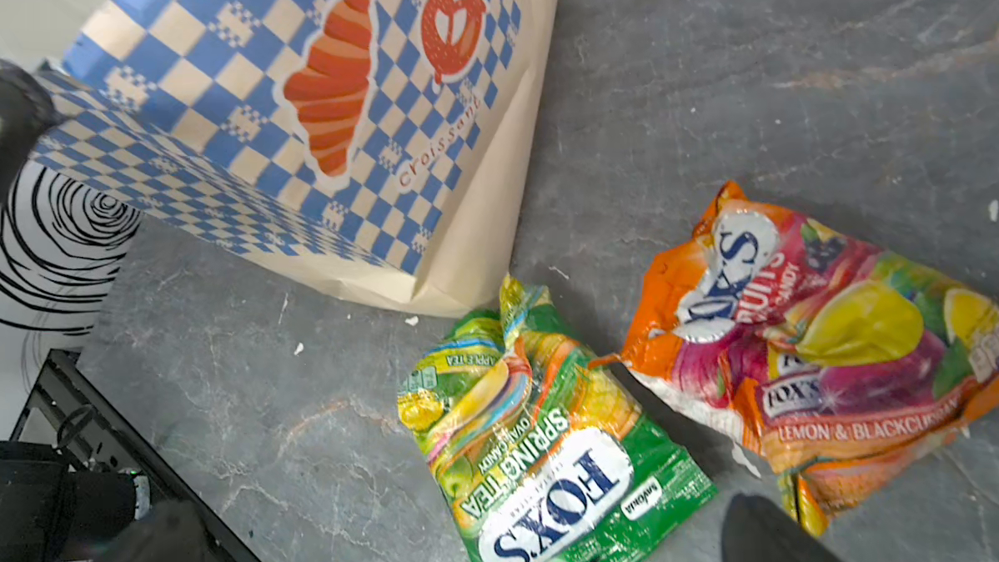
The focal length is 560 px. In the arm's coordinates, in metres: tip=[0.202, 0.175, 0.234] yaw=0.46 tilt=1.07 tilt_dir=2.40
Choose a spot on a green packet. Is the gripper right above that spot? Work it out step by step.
Green packet: at (569, 485)
Where the gripper would land: (715, 523)
Offset right in the picture ≈ -0.063 m
Offset up in the picture ≈ 0.015 m
Picture right, in the arm's axes = (cos(yaw), sin(yaw)) = (cos(0.46), sin(0.46)) = (0.896, 0.444)
Picture up, in the arm's axes = (-sin(yaw), cos(yaw)) = (-0.444, 0.896)
Move = offset right · picture right + offset up · picture up = -0.063 · (0.896, 0.444) + 0.015 · (-0.444, 0.896) = (-0.063, -0.015) m
New position = tip + move = (0.202, 0.175) + (-0.063, -0.015) = (0.139, 0.160) m
Length of the move = √((-0.063)² + (-0.015)²) = 0.065 m
Lined up (within 0.02 m)? 0.065 ≥ 0.02, so no
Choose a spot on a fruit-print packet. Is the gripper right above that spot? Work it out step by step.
Fruit-print packet: at (802, 339)
Where the gripper would land: (715, 523)
Offset right in the picture ≈ 0.055 m
Offset up in the picture ≈ 0.060 m
Picture right, in the arm's axes = (cos(yaw), sin(yaw)) = (cos(0.46), sin(0.46)) = (0.896, 0.444)
Picture up, in the arm's axes = (-sin(yaw), cos(yaw)) = (-0.444, 0.896)
Move = offset right · picture right + offset up · picture up = 0.055 · (0.896, 0.444) + 0.060 · (-0.444, 0.896) = (0.023, 0.078) m
New position = tip + move = (0.202, 0.175) + (0.023, 0.078) = (0.225, 0.253) m
Length of the move = √(0.023² + 0.078²) = 0.081 m
Lined up (within 0.02 m)? 0.081 ≥ 0.02, so no
